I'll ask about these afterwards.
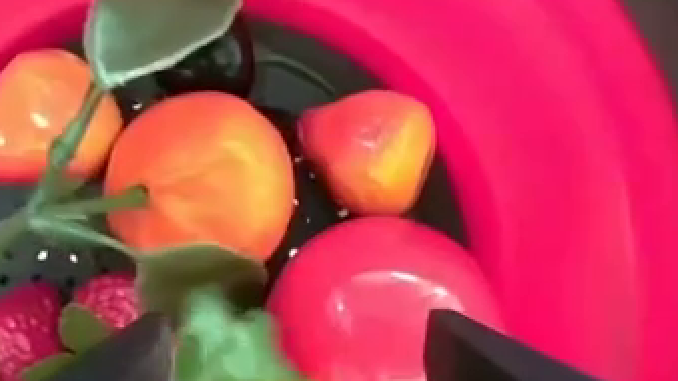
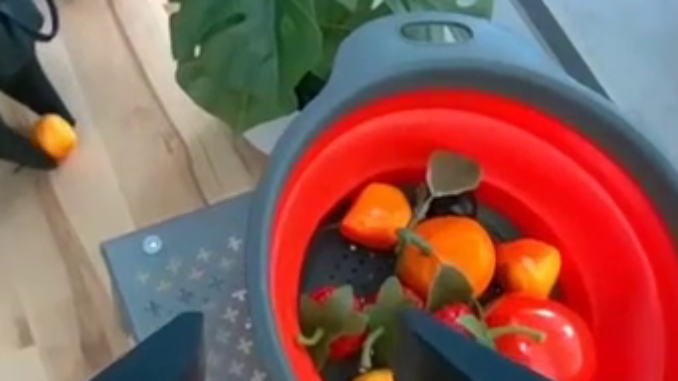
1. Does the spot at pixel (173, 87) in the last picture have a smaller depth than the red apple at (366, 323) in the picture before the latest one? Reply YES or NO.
NO.
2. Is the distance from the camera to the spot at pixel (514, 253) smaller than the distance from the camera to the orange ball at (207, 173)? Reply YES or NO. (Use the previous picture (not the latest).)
NO.
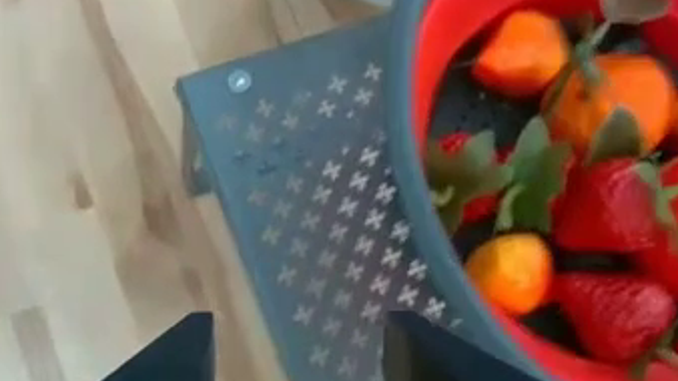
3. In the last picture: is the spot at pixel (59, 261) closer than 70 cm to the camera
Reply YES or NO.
YES.
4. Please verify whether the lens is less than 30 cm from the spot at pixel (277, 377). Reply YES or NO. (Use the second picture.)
YES.
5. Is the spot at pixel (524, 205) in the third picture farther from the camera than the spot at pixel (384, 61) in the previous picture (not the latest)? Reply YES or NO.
NO.
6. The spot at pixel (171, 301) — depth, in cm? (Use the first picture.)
Approx. 12.6 cm.
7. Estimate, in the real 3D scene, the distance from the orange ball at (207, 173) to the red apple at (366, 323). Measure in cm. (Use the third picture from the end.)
Approx. 4.5 cm.
